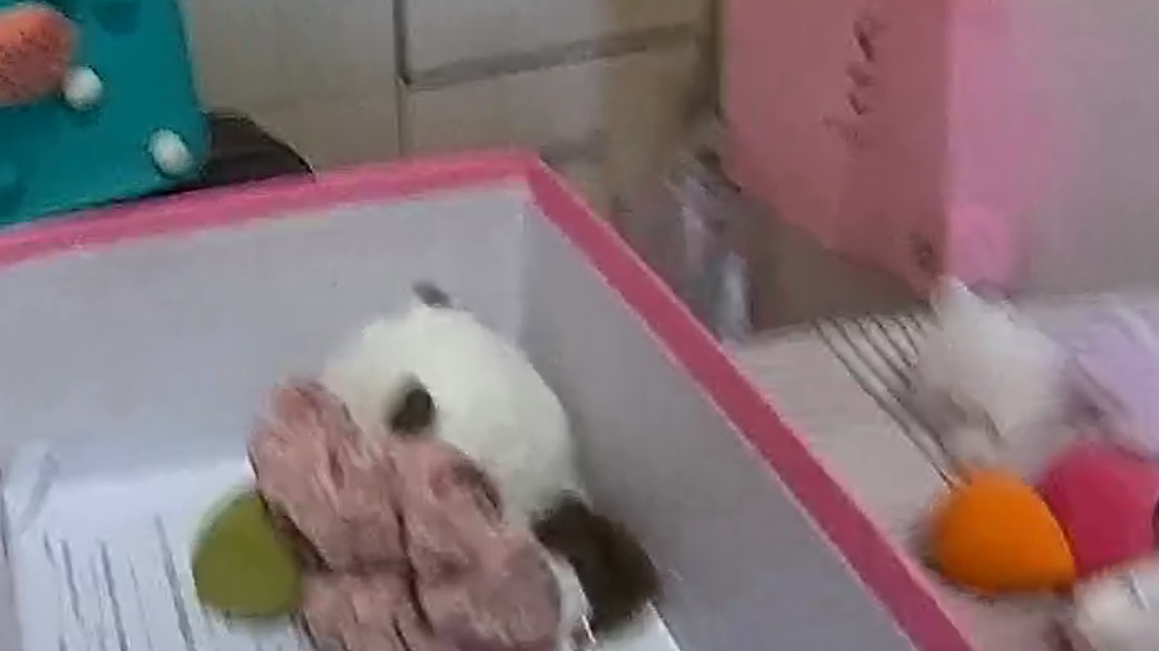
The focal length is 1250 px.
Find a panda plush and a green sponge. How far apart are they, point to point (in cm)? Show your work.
Panda plush: at (463, 398), depth: about 38.6 cm
Green sponge: at (242, 560), depth: about 38.2 cm
Offset in the image plane: about 8.4 cm
Depth offset = 38.6 - 38.2 = 0.4 cm
Distance = sqrt(offset in the image plane^2 + depth offset^2) = sqrt(8.4^2 + 0.4^2) = 8.4 cm
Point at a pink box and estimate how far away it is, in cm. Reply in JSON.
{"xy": [797, 461], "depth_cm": 29.7}
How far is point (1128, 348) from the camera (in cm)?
42.1
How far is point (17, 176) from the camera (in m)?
0.87
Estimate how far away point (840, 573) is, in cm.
28.3
